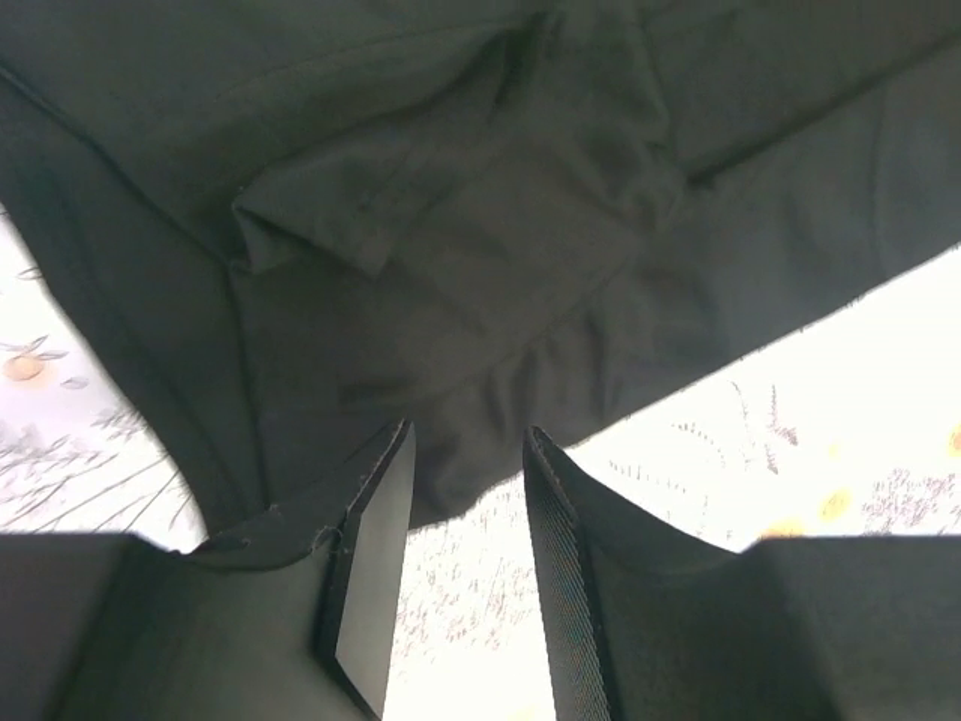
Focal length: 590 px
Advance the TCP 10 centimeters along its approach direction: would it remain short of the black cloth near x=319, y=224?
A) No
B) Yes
A)
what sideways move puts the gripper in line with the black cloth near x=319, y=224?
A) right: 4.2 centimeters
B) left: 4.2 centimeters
B)
